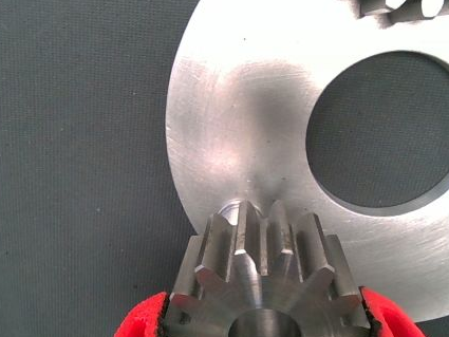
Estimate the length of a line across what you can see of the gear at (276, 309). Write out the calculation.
Real size ≈ 4.0 cm
Endpoints: (175, 282), (368, 334)
Size in pixels = √((368 − 175)² + (334 − 282)²) = 200 px
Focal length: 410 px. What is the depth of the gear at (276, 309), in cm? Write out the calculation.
Distance from the camera = focal length × real size ÷ size in pixels = 410 × 4.0 ÷ 200 = 8.2 cm
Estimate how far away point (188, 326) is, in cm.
8.4
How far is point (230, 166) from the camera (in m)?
0.12
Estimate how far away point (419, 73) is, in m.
0.12
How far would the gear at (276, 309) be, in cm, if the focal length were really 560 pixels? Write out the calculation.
Distance from the camera = focal length × real size ÷ size in pixels = 560 × 4.0 ÷ 200 = 11.2 cm
